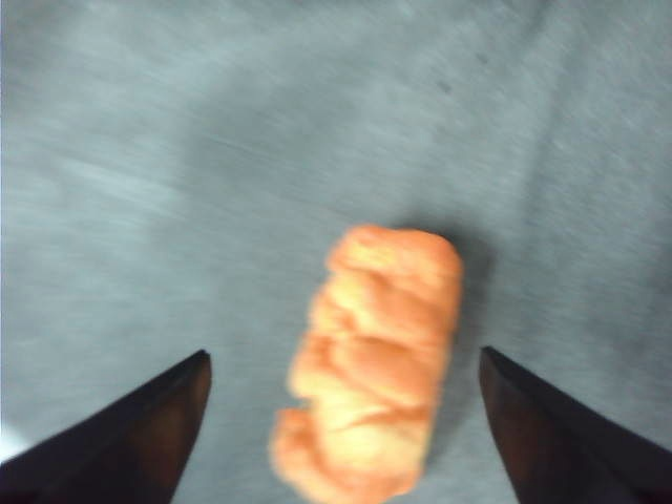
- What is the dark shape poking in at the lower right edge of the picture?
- It looks like one of the gripper's black fingers.
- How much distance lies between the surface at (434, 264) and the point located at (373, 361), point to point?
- around 43 mm
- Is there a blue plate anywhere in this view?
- No, there isn't one.
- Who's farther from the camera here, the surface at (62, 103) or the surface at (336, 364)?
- the surface at (62, 103)
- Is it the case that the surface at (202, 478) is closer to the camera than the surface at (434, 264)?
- no
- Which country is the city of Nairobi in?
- Kenya
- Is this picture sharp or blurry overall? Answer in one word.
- Blurry
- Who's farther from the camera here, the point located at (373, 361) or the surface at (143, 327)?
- the surface at (143, 327)
